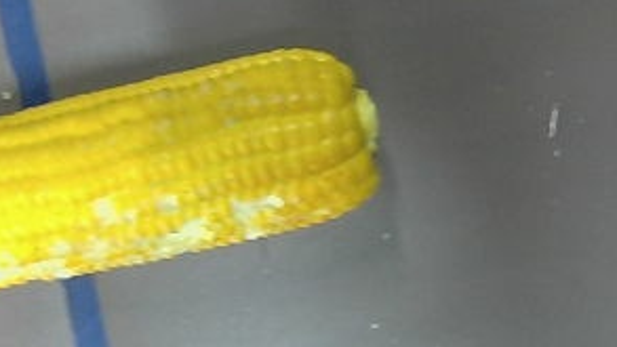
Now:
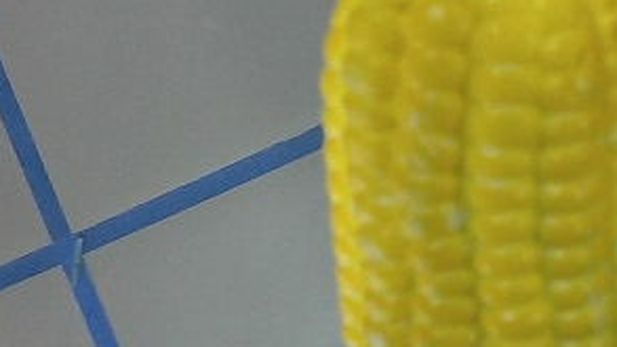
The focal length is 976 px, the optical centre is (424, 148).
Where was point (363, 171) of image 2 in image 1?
moved
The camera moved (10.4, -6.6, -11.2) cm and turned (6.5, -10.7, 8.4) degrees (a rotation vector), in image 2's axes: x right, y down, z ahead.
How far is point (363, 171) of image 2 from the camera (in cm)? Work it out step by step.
Match in image 1: it moved, so can't triangulate
Estimated depth ≈ 11.9 cm
